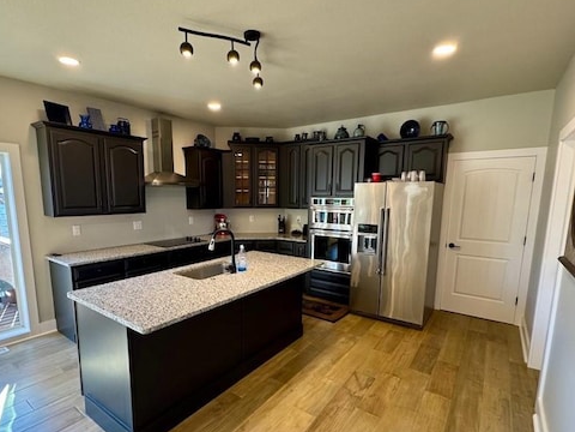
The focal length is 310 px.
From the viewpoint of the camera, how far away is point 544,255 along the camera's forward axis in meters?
2.86

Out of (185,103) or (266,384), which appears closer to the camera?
(266,384)

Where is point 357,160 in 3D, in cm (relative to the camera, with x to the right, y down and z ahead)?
(93, -73, 438)

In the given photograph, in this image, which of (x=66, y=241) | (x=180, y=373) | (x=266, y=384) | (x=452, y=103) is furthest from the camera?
(x=452, y=103)

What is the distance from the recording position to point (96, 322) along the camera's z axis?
190 centimetres

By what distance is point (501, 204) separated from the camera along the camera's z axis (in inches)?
155

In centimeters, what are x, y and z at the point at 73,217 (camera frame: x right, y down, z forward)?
(-252, 3, 349)

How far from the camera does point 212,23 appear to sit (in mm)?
2175

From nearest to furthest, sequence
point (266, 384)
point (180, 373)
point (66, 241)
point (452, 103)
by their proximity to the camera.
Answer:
point (180, 373) → point (266, 384) → point (66, 241) → point (452, 103)

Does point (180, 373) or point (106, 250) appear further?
point (106, 250)

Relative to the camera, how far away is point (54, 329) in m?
3.31

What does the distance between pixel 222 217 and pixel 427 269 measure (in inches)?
127

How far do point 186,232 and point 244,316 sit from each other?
2692 millimetres

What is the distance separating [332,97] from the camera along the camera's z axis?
3.87m

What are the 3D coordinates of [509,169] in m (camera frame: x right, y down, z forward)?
(2.60, -0.51, 3.90)

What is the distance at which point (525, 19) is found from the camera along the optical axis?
2241 millimetres

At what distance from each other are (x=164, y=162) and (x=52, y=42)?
199cm

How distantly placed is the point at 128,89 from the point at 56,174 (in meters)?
1.19

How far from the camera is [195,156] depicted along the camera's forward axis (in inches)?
188

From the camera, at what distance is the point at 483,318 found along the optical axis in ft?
13.3

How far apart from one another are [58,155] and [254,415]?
314 cm

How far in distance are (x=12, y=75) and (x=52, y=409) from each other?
10.1ft

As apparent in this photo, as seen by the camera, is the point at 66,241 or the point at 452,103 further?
the point at 452,103
